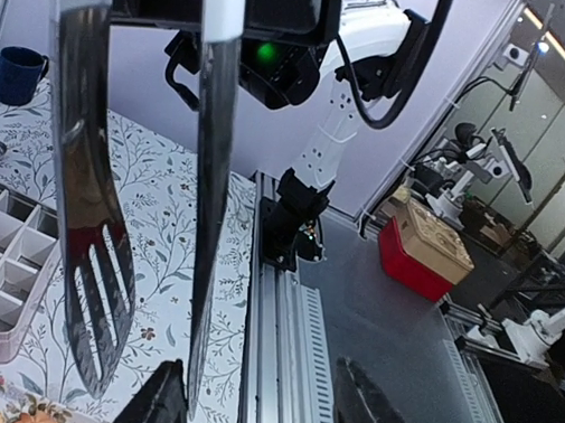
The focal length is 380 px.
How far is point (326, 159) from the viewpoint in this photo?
1.886 ft

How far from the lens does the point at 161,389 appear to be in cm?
7.7

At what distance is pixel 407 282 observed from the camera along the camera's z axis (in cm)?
84.2

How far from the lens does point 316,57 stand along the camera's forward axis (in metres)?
0.245

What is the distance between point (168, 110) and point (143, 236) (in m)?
0.366

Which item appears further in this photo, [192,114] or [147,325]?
[192,114]

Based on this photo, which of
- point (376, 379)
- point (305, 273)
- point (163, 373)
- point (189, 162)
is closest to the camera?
point (163, 373)

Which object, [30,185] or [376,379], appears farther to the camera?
[376,379]

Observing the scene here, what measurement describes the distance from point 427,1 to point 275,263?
618mm

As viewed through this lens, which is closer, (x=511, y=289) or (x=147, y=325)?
(x=147, y=325)

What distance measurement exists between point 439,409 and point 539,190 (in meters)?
4.658

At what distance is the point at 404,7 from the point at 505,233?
4613 mm

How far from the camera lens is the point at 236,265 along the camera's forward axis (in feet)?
1.933

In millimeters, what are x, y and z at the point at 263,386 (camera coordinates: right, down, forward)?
(-21, 214, 433)

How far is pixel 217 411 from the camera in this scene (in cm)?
37.3

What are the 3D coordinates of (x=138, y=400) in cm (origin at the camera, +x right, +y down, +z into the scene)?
(-3.1, 4.2, 7.2)

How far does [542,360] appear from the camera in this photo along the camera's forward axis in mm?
836

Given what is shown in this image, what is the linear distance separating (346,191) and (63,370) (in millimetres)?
749

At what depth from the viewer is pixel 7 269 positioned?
12.24 inches

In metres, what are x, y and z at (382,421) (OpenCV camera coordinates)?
(0.020, 0.042, 0.067)

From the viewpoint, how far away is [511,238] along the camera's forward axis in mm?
4385

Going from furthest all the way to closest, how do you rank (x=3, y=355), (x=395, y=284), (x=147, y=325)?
1. (x=395, y=284)
2. (x=147, y=325)
3. (x=3, y=355)

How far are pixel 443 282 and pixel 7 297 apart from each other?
2.749ft
